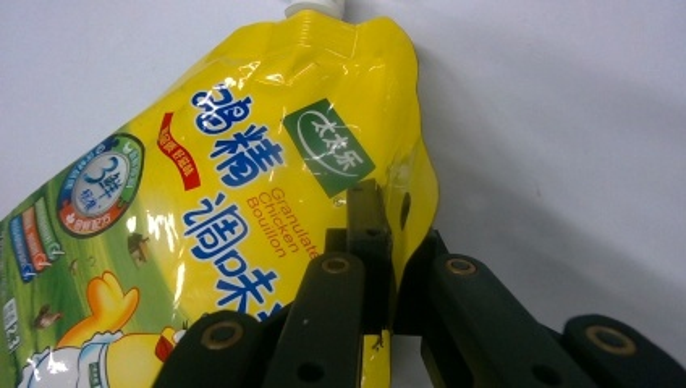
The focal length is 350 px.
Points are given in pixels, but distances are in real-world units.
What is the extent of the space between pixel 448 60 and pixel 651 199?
8.2 cm

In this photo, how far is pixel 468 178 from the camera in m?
0.12

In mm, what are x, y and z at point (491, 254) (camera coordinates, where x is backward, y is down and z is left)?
(-118, 21, -50)

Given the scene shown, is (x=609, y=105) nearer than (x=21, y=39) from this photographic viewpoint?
Yes

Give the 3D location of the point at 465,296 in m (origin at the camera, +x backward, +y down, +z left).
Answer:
(-0.063, 0.019, -0.022)

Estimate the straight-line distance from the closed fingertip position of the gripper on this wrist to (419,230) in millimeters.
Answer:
31

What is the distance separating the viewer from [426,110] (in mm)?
135

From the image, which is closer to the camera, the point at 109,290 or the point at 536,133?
the point at 109,290

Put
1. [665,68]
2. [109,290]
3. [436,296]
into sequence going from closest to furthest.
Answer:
[436,296]
[109,290]
[665,68]

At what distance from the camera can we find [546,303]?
0.11 meters

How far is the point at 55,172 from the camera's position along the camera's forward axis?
0.563 ft

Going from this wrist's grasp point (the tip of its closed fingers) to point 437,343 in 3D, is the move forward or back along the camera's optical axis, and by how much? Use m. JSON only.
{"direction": "back", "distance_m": 0.041}

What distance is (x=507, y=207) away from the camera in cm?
12.0

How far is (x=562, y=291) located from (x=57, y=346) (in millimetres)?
165

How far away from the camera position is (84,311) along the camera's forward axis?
115mm

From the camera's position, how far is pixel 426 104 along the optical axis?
13.6 cm

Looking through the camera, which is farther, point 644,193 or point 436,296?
point 644,193

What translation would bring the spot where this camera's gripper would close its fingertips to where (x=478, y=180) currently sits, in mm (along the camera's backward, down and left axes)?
(-12, -11, -39)

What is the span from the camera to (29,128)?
18.3 centimetres

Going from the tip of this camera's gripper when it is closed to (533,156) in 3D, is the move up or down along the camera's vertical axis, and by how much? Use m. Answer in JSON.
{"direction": "up", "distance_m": 0.020}

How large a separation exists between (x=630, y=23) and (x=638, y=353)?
0.12 metres

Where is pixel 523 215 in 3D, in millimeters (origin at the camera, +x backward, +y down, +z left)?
(-118, 7, -61)

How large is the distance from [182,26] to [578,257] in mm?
198

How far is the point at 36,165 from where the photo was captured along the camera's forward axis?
0.18 metres

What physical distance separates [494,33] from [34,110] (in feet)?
0.75

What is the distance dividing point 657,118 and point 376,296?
0.11 m

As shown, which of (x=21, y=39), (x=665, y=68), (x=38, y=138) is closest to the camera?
(x=665, y=68)
